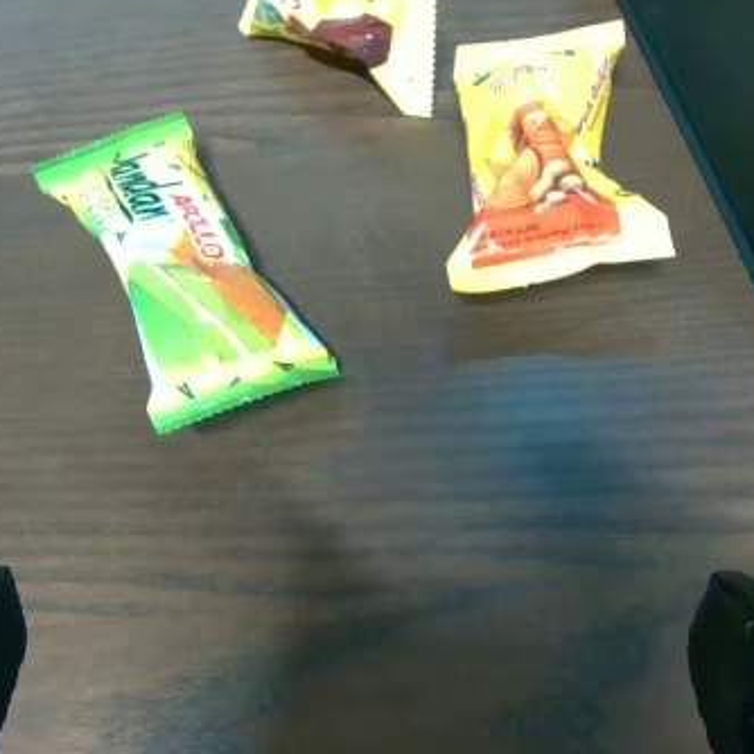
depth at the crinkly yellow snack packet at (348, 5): 0.289 m
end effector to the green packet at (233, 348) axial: 0.120 m
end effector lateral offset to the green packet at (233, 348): left by 0.033 m
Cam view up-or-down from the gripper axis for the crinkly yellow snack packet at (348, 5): up
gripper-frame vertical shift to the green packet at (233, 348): down by 0.021 m
